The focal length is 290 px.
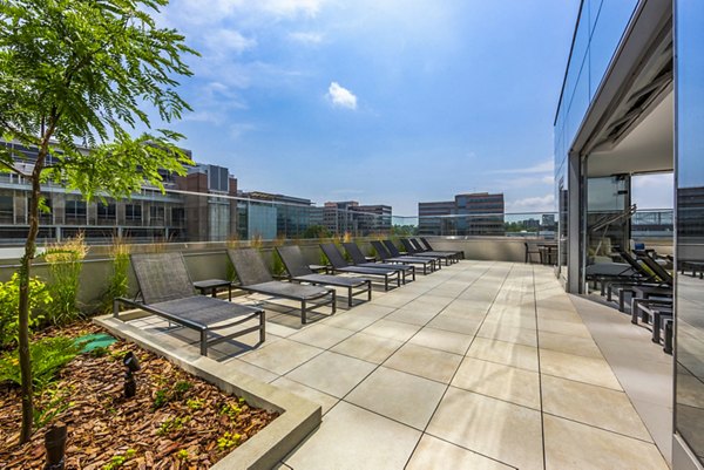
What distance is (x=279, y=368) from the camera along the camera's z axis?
2.78 metres

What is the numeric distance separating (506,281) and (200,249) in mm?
7185

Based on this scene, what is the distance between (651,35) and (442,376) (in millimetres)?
3496

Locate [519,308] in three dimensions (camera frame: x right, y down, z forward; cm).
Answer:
(282, 125, 495)

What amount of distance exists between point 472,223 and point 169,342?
40.6 feet

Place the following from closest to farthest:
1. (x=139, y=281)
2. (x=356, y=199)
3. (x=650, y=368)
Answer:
(x=650, y=368) → (x=139, y=281) → (x=356, y=199)

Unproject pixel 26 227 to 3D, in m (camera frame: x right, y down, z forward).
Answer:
(-4.43, -0.10, 3.99)

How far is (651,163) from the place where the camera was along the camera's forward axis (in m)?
7.41

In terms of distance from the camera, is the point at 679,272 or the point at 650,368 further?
the point at 650,368

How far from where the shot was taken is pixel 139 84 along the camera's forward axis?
167 centimetres

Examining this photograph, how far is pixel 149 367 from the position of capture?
8.39ft

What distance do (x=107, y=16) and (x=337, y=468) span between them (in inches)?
107

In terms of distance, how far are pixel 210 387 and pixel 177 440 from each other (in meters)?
0.57

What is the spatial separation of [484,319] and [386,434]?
3.01 meters

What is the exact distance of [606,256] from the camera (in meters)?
6.86

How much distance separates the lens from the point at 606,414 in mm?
2105

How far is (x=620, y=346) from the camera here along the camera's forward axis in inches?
131

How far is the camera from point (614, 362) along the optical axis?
115 inches

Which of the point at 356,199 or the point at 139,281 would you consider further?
the point at 356,199

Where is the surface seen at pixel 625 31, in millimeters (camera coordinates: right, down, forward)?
(2454, -1829, 2627)

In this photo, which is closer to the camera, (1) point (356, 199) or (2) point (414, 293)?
(2) point (414, 293)

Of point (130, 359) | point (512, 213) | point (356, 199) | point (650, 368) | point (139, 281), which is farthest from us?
point (356, 199)

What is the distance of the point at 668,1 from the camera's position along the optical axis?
7.00 feet
